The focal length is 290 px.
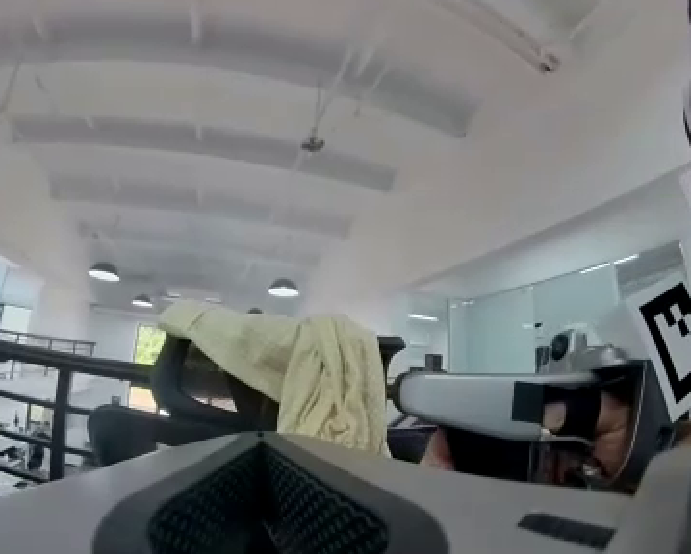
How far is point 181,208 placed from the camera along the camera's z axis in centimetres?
393.3

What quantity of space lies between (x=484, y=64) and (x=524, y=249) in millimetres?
1755

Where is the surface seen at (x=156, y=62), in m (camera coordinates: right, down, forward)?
(-1.556, -2.026, 1.926)

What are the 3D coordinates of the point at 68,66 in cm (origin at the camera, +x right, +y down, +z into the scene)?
(-250.7, -220.3, 163.8)

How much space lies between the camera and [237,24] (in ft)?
6.22

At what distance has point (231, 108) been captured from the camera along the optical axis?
2772 mm

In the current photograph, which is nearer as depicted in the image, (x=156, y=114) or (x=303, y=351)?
(x=303, y=351)

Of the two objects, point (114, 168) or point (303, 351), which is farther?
point (114, 168)

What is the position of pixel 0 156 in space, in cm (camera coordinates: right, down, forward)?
(-418.6, -169.6, 187.2)

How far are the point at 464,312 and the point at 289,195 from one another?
349.3 cm

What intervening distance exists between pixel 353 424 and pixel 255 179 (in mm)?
4100

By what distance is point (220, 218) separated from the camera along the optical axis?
14.050ft

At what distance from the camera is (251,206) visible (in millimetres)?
4364

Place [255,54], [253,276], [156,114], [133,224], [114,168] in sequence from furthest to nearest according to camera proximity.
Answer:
[253,276]
[133,224]
[114,168]
[156,114]
[255,54]

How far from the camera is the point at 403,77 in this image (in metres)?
2.59

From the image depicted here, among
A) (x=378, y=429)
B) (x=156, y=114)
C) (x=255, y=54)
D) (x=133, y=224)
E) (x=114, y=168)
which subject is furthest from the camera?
(x=133, y=224)

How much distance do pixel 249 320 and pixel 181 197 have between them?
4.54m

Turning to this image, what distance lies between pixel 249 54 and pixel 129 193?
2916mm

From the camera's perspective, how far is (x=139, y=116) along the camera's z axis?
2.55 m

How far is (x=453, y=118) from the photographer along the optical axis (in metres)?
3.06

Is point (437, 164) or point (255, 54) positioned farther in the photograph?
point (437, 164)

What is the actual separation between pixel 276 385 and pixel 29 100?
421.5cm

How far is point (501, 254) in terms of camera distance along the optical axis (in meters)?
3.06
